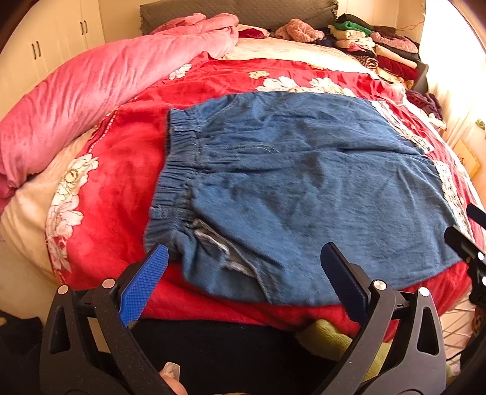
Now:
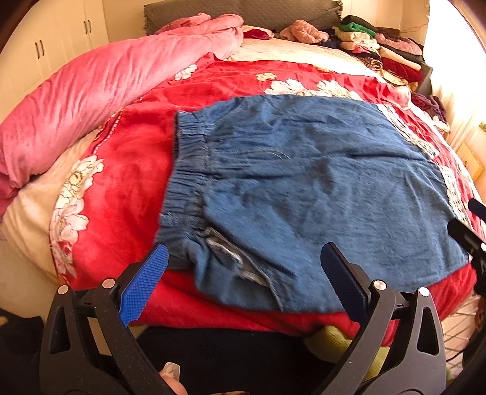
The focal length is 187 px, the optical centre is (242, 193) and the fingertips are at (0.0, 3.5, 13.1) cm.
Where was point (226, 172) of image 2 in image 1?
[215, 166]
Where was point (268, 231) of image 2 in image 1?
[255, 223]
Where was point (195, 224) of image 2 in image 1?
[184, 216]
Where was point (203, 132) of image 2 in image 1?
[195, 128]
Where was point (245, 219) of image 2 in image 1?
[233, 211]
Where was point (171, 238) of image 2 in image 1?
[160, 230]
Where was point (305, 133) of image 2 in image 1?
[296, 128]
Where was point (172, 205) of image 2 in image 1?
[163, 198]
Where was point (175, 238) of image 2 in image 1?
[164, 229]
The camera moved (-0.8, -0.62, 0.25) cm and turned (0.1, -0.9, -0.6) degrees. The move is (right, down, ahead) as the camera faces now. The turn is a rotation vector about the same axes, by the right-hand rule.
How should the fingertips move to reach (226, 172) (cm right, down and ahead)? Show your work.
Match in image 1: (215, 166)
Lens distortion: small
Corrected for the turn = (215, 166) rotated by (-0.1, 0.9, 0.6) degrees = (218, 166)
Disparity in x = 218 − 226 = -8 px, too small to triangulate
Depth ≈ 18.9 cm
Right of the camera = (x − centre x) × depth ÷ focal length = (226 − 242) × 18.9 ÷ 187 = -1.6 cm
Down from the camera = (y − centre y) × depth ÷ focal length = (172 − 193) × 18.9 ÷ 187 = -2.1 cm
From the fingertips = (right, down, depth) − fingertips = (-1.6, -2.1, 18.9) − (0.0, 3.5, 13.1) = (-1.6, -5.6, 5.8) cm
Would the fingertips close on that exact spot? no
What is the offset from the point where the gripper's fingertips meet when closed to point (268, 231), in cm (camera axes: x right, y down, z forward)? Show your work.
Match in image 1: (255, 223)
Lens distortion: small
Corrected for the turn = (255, 223) rotated by (-0.1, 0.9, 0.6) degrees = (258, 224)
Disparity in x = 258 − 268 = -10 px
Pixels from centre = 258 − 242 = 16 px
Depth = (focal length × move right − pixels from centre × move ahead) ÷ disparity = (187 × (-0.8) − 16 × 0.25) ÷ (-10) = (-149.6 − 4) ÷ (-10) = -153.6 ÷ (-10) = 15.4 cm
Right of the camera = (x − centre x) × depth ÷ focal length = (268 − 242) × 15.4 ÷ 187 = 2.1 cm
Down from the camera = (y − centre y) × depth ÷ focal length = (231 − 193) × 15.4 ÷ 187 = 3.1 cm
From the fingertips = (right, down, depth) − fingertips = (2.1, 3.1, 15.4) − (0.0, 3.5, 13.1) = (2.1, -0.4, 2.3) cm
Would the fingertips close on that exact spot? no
